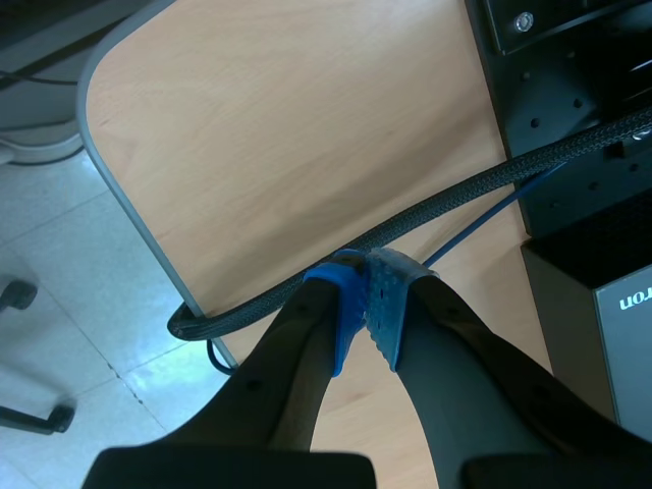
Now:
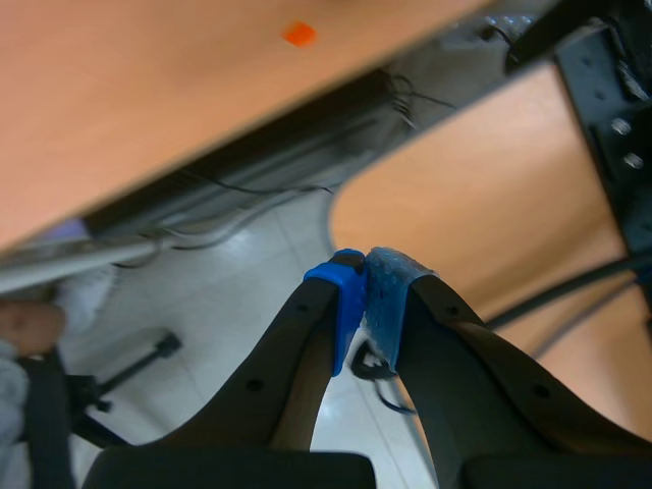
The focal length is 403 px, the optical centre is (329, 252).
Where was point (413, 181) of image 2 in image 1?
[212, 52]
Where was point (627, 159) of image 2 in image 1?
[515, 19]
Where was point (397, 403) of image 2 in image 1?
[227, 364]
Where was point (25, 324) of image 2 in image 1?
out of view
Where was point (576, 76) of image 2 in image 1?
out of view
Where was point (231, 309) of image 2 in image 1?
[102, 235]
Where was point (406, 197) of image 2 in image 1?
[205, 78]
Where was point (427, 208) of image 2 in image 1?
[238, 96]
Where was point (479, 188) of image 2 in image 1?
[313, 64]
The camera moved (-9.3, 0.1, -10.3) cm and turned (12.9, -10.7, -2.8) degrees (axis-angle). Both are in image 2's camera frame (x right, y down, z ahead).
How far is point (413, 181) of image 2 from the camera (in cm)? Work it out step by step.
Same point in image 1: (212, 52)
Lens distortion: small
With the camera's turn undone = (212, 52) rotated by (-12.9, 10.7, 2.8) degrees = (303, 157)
Shift in x = 303 − 413 = -110 px
Pixels from centre = 303 − 329 = -26 px
Depth = (focal length × move right − pixels from centre × move ahead) ÷ shift = (403 × (-9.3) − (-26) × (-10.3)) ÷ (-110) = (-3747.9 − 267.8) ÷ (-110) = -4015.7 ÷ (-110) = 36.5 cm
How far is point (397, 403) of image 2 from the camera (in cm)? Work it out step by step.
Same point in image 1: (227, 364)
Lens distortion: small
With the camera's turn undone = (227, 364) rotated by (-12.9, 10.7, 2.8) degrees = (291, 461)
Shift in x = 291 − 397 = -106 px
Pixels from centre = 291 − 329 = -38 px
Depth = (focal length × move right − pixels from centre × move ahead) ÷ shift = (403 × (-9.3) − (-38) × (-10.3)) ÷ (-106) = (-3747.9 − 391.4) ÷ (-106) = -4139.3 ÷ (-106) = 39.1 cm
